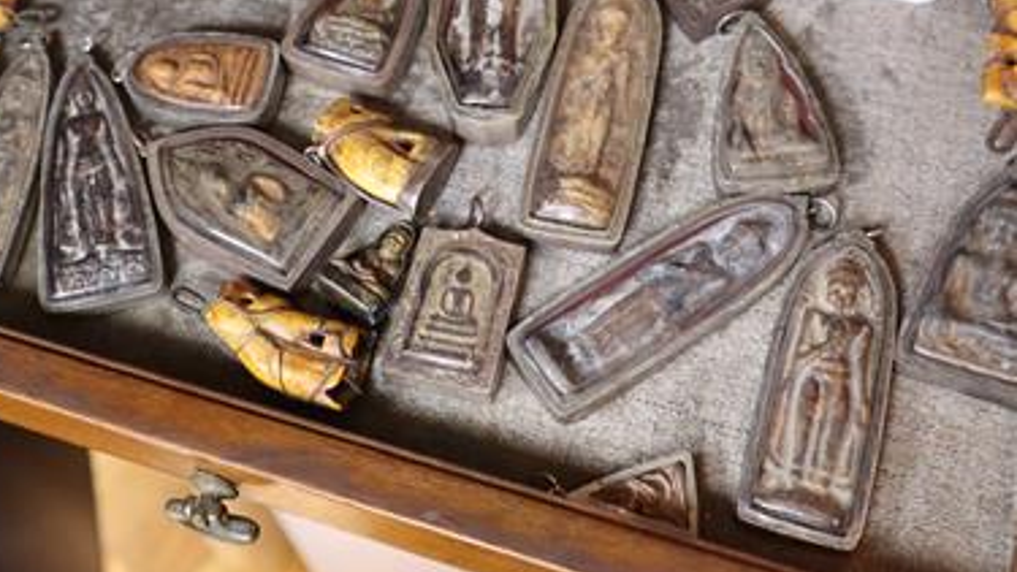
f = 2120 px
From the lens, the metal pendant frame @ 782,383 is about 43.3 cm away.
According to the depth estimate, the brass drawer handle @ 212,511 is 45.0 cm from the camera.
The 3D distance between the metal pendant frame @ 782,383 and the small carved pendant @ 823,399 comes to 0.9 cm.
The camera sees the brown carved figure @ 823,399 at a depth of 42.8 cm.
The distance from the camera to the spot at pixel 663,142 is 46.8 cm.
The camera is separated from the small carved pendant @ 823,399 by 42.8 cm.
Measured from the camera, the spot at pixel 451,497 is 41.5 cm away.
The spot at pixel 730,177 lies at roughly 45.5 cm from the camera.
